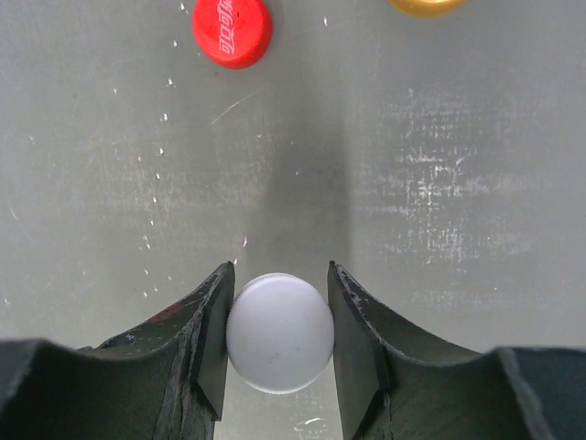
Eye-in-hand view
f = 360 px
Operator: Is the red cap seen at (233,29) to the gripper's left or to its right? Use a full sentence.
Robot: To center on the red cap seen at (233,29), the arm must translate left.
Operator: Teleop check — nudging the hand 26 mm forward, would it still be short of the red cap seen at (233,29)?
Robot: Yes
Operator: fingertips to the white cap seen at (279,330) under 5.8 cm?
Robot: Yes
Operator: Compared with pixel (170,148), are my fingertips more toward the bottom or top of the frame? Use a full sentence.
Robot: The fingertips are nearer the bottom of the frame than pixel (170,148).
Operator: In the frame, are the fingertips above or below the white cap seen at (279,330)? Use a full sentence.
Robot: The fingertips appear above the white cap seen at (279,330) in the frame.
